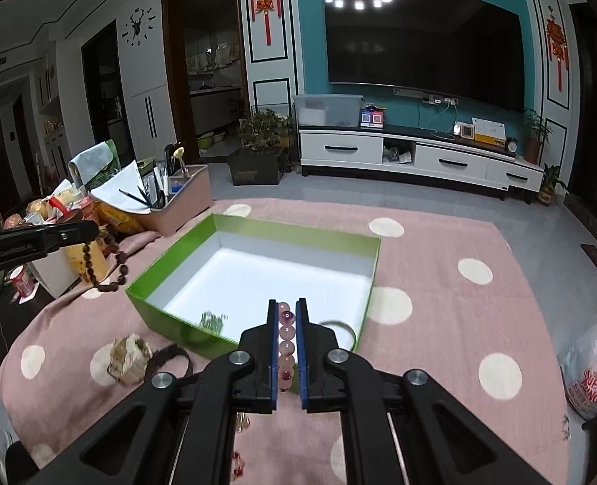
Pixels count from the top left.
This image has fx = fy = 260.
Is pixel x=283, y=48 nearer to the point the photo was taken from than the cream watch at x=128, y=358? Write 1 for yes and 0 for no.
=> 0
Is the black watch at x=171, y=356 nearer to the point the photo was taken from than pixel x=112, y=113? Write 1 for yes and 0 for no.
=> 1
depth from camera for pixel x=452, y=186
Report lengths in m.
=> 1.67 m
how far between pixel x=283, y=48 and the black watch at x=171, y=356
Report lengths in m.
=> 2.18 m
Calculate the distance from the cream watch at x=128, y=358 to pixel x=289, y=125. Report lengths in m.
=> 1.97 m
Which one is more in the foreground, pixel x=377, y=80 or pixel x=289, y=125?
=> Pixel x=377, y=80
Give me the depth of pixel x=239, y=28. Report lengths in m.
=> 1.58 m
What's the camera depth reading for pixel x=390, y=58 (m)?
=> 1.46 m
